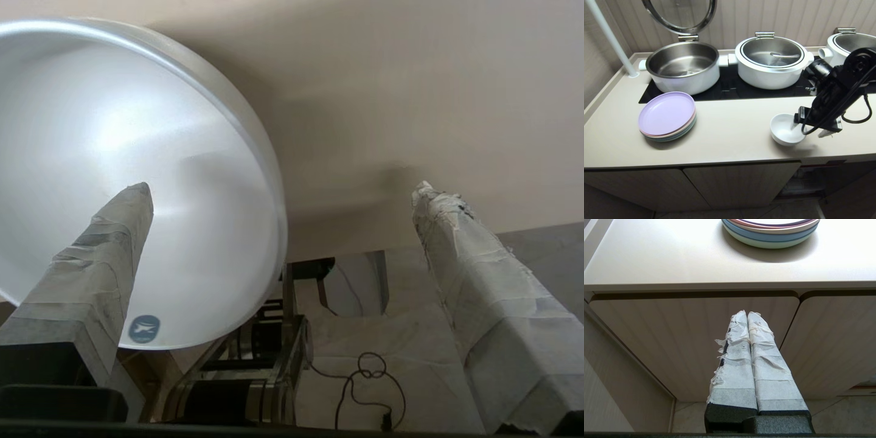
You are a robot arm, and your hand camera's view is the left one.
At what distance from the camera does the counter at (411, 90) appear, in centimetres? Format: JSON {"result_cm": 14.6}
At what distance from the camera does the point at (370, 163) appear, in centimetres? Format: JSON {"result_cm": 16.3}
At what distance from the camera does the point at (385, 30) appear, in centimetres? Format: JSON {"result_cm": 13.5}
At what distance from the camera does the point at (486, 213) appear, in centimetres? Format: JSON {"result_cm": 17.4}
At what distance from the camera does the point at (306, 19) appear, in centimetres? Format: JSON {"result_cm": 13.4}
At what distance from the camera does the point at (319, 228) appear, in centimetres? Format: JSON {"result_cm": 18.3}
